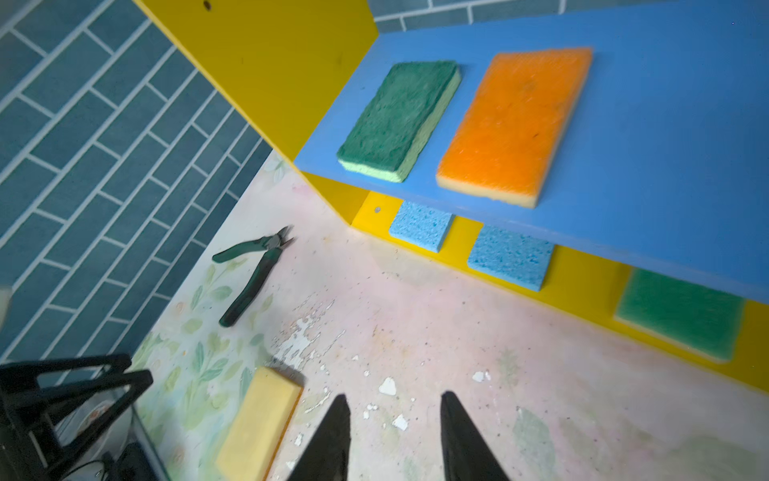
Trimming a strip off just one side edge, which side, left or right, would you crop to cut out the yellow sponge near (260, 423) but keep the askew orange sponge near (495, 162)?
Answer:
left
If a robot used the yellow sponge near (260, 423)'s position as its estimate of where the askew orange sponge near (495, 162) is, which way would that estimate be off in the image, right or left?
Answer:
left
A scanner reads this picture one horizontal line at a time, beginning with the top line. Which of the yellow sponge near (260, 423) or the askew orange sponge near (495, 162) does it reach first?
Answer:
the askew orange sponge
